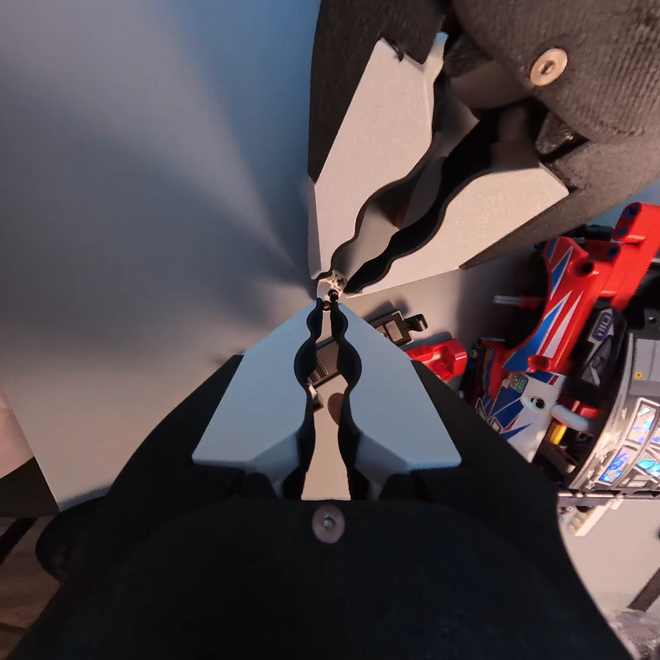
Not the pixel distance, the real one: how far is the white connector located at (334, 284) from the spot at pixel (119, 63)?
about 13.5 cm
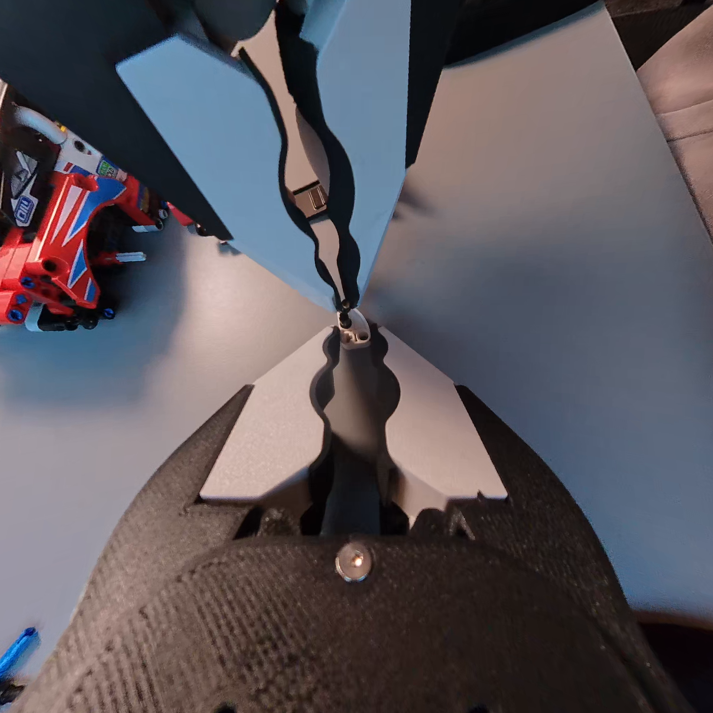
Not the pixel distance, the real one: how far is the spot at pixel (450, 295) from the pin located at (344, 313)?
about 5.8 cm
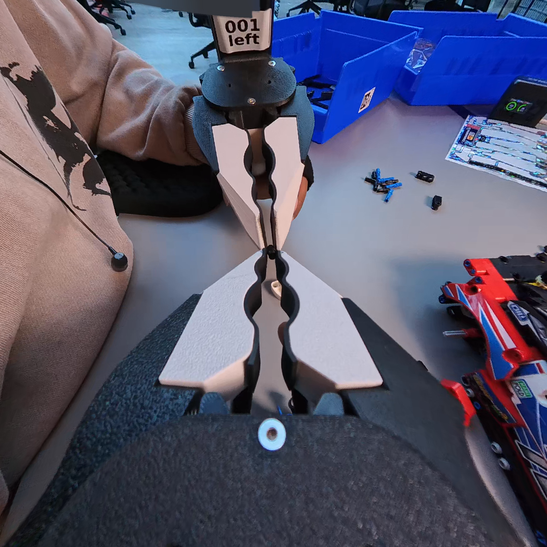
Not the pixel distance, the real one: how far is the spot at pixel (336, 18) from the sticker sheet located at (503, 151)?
about 41.0 cm
